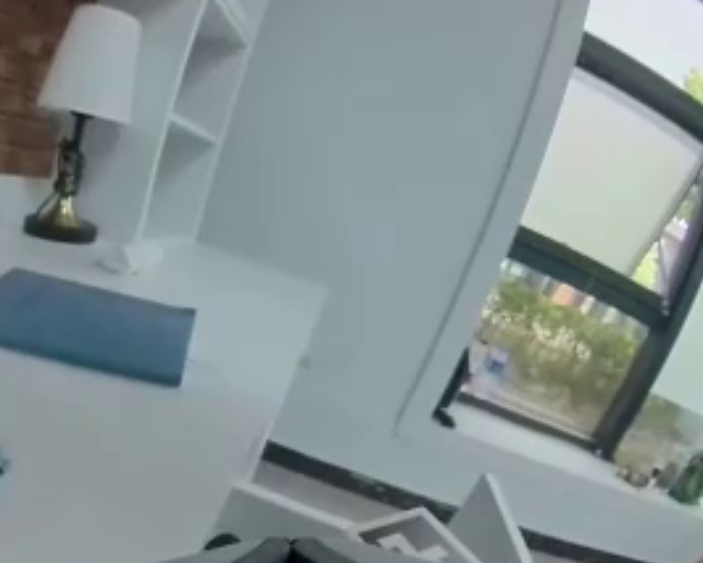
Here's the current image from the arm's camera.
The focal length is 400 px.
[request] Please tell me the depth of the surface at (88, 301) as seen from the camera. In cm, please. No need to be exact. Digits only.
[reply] 33
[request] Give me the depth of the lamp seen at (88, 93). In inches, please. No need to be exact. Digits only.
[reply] 19
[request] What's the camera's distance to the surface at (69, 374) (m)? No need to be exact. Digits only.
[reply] 0.23
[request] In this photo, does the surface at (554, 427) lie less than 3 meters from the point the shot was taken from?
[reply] Yes.
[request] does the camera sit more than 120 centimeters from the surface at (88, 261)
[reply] No.
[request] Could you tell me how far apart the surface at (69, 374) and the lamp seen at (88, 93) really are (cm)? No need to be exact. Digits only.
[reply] 48
